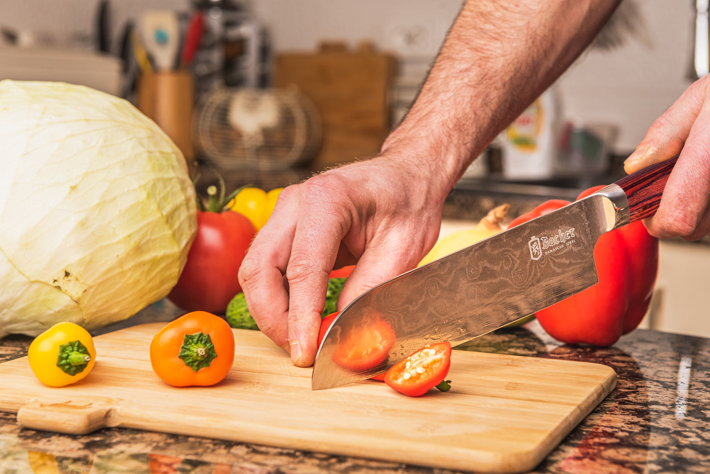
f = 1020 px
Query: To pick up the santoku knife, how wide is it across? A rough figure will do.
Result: 5cm
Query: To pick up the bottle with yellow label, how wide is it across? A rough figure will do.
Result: 8cm
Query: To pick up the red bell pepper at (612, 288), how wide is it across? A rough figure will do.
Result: 8cm
